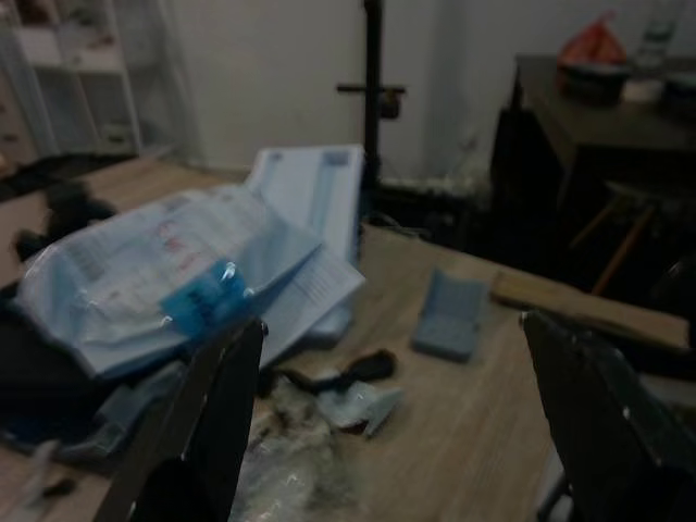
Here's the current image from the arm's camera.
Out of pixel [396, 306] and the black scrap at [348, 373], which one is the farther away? pixel [396, 306]
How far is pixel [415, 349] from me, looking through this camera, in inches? Close to 13.3 in.
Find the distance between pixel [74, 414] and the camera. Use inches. I'd say 10.8 in.
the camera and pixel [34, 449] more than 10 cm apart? Yes.
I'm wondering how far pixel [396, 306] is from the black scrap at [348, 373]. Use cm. I get 9.3 cm.
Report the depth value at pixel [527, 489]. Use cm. About 24.8 cm.
